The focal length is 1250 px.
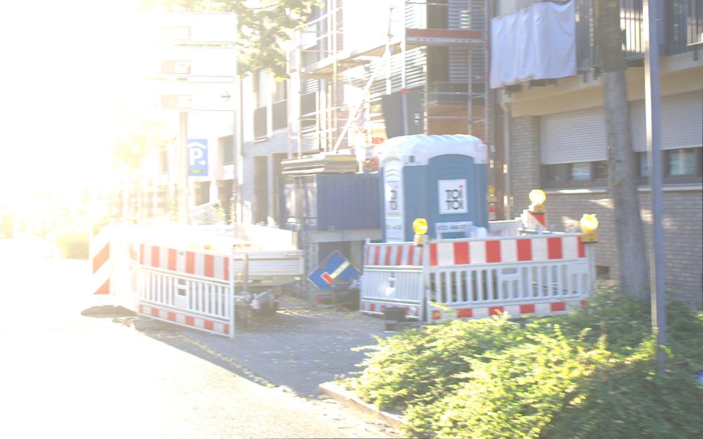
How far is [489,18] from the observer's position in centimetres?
2329

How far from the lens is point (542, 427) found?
652cm

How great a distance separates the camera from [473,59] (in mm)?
23226

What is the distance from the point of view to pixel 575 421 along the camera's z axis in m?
6.53

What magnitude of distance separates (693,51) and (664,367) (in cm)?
1107

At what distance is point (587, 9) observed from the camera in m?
19.5

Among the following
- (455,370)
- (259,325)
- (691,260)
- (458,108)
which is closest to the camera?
(455,370)

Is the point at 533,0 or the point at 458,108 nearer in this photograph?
the point at 533,0

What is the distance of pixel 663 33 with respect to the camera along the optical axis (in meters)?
19.0

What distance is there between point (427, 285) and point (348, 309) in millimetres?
2592

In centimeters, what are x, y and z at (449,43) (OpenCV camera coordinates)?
(182, -308, 2263)

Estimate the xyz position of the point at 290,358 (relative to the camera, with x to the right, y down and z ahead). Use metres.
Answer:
(-0.57, 1.39, 12.18)

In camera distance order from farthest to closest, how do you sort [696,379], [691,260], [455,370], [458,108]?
1. [458,108]
2. [691,260]
3. [455,370]
4. [696,379]

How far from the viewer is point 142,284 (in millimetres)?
16465

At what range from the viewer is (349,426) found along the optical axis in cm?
878

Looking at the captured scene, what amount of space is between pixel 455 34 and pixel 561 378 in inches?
628

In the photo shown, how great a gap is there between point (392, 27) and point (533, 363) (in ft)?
54.2

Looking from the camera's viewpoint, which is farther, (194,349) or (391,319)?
(391,319)

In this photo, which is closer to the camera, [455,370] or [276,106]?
[455,370]

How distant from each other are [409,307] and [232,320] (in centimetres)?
256

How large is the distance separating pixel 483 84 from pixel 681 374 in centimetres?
1615

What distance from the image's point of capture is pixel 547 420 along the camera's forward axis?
662 cm

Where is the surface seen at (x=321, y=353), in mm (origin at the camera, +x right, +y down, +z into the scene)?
(-276, 1379, 12586)
